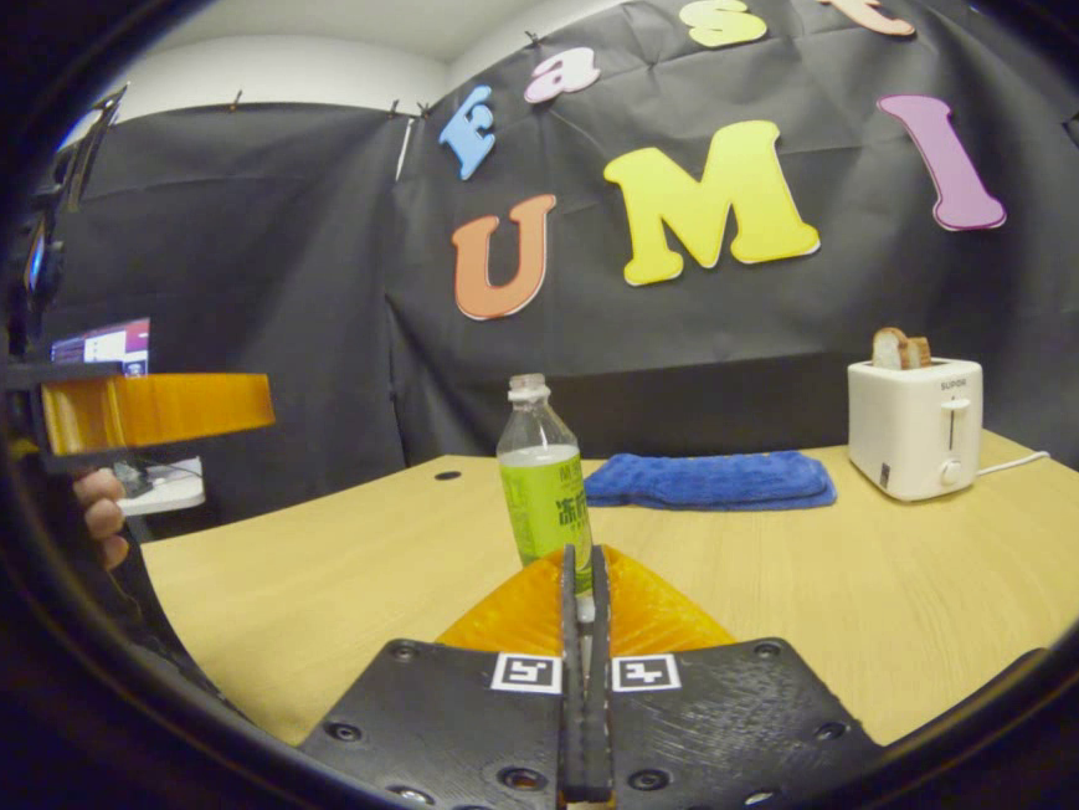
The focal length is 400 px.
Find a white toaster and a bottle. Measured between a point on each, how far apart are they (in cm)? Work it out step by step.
White toaster: at (911, 404), depth ≈ 29.7 cm
Bottle: at (537, 451), depth ≈ 25.5 cm
Gap across the image ≈ 35.4 cm
Depth gap = 29.7 − 25.5 = 4.2 cm
Total distance = √(gap across the image² + depth gap²) = √(35.4² + 4.2²) = 35.6 cm
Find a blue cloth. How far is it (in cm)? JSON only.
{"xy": [751, 482], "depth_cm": 44.4}
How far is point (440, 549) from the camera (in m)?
0.387
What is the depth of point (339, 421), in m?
0.946
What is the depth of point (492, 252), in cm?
90.1
